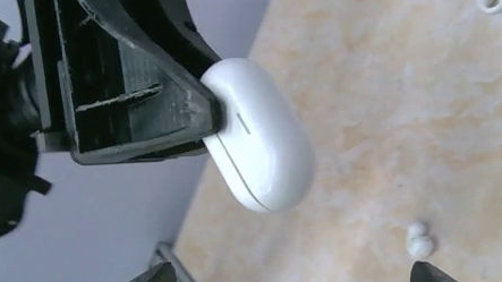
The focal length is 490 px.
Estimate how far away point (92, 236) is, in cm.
75.4
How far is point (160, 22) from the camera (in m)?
0.245
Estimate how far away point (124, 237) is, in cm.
78.1
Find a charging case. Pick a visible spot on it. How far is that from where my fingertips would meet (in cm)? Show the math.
Where the fingertips would meet: at (294, 272), depth ≈ 14.9 cm
Charging case: at (262, 150), depth ≈ 18.1 cm
Ahead = object depth - fingertip depth = 18.1 - 14.9 = 3.2 cm
Right of the fingertips ≈ -1.3 cm
Down from the fingertips ≈ -4.1 cm
Straight-line distance = sqrt(ahead^2 + right^2 + down^2) = sqrt(3.2^2 + (-1.3)^2 + (-4.1)^2) = 5.4 cm
